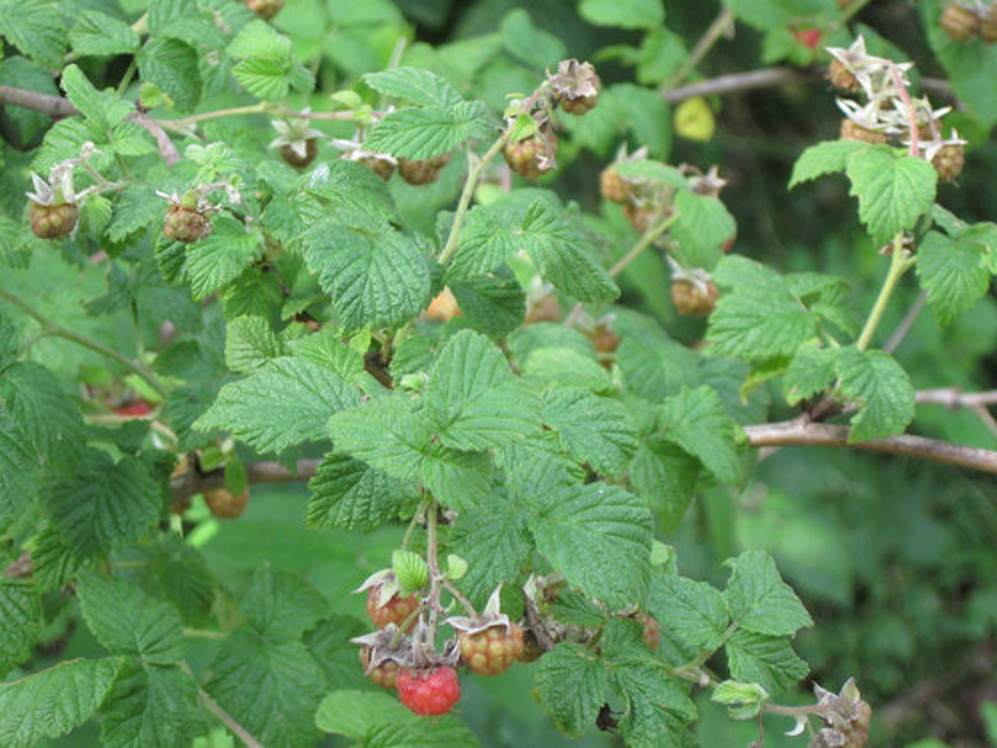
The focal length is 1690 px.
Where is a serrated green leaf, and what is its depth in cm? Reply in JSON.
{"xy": [280, 405], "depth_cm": 40.3}
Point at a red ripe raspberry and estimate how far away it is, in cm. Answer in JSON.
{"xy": [429, 690], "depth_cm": 38.5}
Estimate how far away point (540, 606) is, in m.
0.43
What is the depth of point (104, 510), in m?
0.50
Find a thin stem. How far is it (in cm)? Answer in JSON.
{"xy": [469, 196], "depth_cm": 46.1}
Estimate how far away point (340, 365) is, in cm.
42.3
